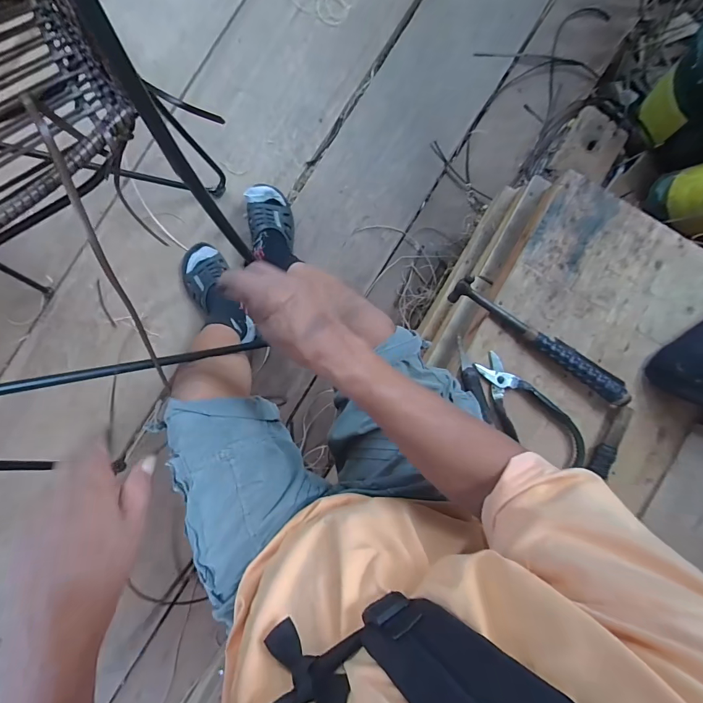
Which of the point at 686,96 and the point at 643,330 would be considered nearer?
the point at 643,330

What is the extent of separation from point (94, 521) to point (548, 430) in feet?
1.917

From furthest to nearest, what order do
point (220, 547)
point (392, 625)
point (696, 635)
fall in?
point (220, 547), point (392, 625), point (696, 635)

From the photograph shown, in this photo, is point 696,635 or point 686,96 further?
point 686,96

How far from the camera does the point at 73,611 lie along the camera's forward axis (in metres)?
0.230

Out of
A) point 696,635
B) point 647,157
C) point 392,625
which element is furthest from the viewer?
point 647,157

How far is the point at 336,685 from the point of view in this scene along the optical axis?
9.97 inches

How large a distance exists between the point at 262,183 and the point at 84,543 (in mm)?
791

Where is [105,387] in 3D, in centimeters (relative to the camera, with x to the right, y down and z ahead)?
(-54.6, 7.9, 84.6)

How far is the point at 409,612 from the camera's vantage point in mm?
265

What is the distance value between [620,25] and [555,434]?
1076 mm

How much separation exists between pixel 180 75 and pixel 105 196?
31.1 centimetres

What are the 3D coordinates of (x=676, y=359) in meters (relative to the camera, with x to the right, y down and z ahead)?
(0.489, 0.013, 0.573)

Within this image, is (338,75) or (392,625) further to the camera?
(338,75)

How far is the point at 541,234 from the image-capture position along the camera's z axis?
1.944 ft

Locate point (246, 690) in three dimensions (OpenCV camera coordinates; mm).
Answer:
(-78, 250, 280)

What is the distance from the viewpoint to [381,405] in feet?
1.136

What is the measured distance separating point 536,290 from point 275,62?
0.765 meters

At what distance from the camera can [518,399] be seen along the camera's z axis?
58.6 centimetres

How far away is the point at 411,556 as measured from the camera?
0.330 meters

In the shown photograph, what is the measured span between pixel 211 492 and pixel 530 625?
1.092ft

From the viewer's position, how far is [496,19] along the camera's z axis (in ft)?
2.966

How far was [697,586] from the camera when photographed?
0.675 feet
